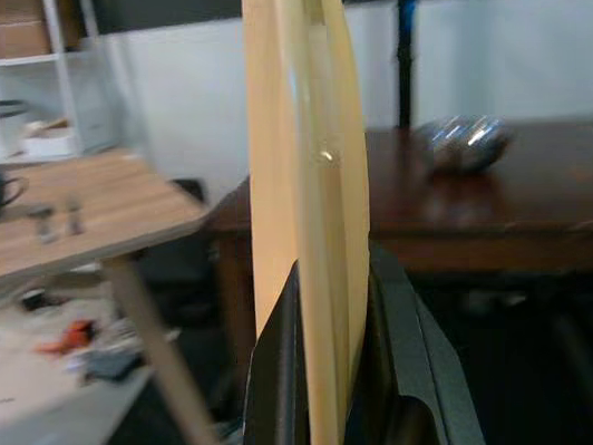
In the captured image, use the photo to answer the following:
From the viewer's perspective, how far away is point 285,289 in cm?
8.0

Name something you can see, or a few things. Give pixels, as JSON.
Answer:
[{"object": "plate", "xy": [302, 193]}]

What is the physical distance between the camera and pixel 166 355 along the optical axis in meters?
0.79

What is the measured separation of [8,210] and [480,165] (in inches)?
31.08

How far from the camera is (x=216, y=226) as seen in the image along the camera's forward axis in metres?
0.62

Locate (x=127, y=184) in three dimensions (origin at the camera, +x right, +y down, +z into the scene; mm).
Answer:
(-303, -68, 800)

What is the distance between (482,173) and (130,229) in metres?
0.55

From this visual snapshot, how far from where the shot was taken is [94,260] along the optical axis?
1.965 ft

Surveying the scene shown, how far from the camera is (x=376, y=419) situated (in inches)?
2.83

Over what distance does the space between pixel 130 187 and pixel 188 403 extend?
1.309 feet

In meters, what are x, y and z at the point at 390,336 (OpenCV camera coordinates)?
(0.015, 0.018, 0.075)

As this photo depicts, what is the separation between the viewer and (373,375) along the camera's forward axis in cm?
7.5

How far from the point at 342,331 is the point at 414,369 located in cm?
1.2

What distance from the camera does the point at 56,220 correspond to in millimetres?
672

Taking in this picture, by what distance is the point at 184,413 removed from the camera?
82.1 cm
